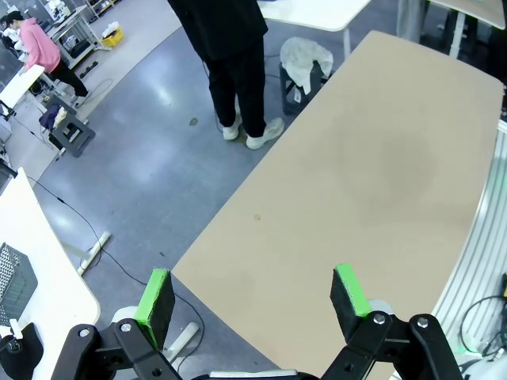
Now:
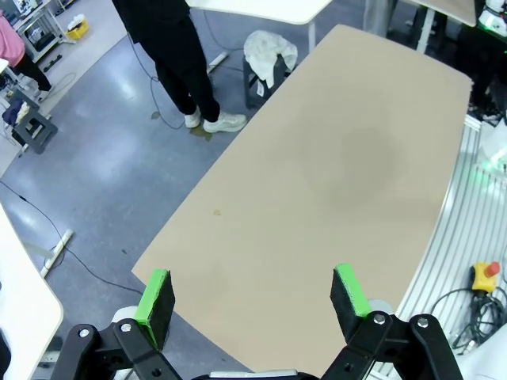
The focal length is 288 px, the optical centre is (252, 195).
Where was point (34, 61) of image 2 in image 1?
[70, 67]
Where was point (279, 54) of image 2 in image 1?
[315, 60]
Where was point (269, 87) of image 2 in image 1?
[306, 93]
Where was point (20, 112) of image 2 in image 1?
[58, 117]
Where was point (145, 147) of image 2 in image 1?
[183, 153]
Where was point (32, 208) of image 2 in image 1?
[69, 210]
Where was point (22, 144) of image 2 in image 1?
[59, 148]
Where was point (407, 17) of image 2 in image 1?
[439, 20]
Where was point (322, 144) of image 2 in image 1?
[359, 150]
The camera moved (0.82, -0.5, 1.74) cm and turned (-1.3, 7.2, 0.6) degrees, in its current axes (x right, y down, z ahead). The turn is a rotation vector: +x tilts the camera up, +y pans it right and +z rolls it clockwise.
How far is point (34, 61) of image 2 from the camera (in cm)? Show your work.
Same point in image 1: (70, 67)
Lens distortion: too large to triangulate
Depth by eye ≈ 334.1 cm
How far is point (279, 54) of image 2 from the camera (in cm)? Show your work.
Same point in image 1: (315, 60)
Lens distortion: too large to triangulate
Depth by eye ≈ 162.7 cm
